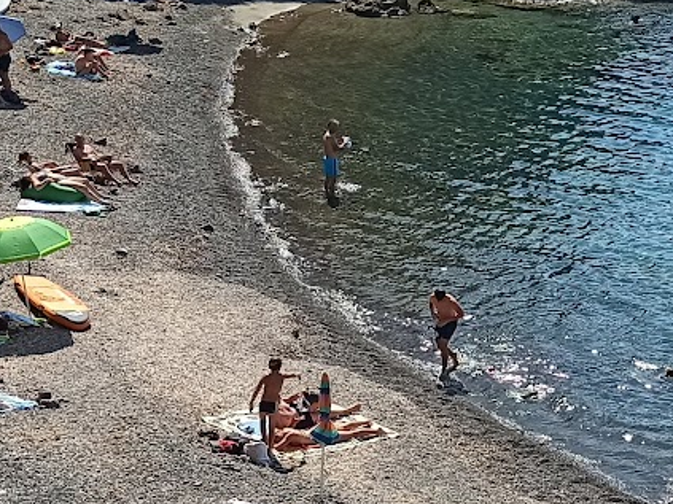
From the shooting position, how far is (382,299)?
33083 millimetres

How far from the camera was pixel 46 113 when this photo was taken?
42.6 m

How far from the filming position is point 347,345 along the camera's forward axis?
3027 cm

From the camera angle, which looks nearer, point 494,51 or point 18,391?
point 18,391

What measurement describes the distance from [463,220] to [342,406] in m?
11.4

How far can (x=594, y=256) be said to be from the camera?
35.0 meters

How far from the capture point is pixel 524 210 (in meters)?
38.2

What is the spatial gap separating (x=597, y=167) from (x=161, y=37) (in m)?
16.5

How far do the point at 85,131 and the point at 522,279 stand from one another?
42.7 ft

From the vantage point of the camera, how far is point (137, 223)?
35649 millimetres

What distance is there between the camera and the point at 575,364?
29.7m

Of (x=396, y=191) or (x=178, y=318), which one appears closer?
(x=178, y=318)

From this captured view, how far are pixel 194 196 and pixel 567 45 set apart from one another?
67.3ft

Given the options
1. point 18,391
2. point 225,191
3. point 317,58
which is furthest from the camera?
point 317,58

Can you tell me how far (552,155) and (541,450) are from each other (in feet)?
57.2

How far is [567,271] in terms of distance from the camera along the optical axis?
1345 inches

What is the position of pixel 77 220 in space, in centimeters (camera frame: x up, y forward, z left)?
(62, 3533, 522)

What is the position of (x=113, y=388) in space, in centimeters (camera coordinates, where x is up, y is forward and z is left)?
(-213, 2646, 339)

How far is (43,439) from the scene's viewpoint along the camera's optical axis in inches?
951

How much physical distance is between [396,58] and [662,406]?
25632 millimetres

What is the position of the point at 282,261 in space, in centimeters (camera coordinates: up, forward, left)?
(-21, 3491, 107)

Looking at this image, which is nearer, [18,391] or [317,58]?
[18,391]

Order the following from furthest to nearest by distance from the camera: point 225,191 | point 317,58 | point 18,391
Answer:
point 317,58 > point 225,191 > point 18,391
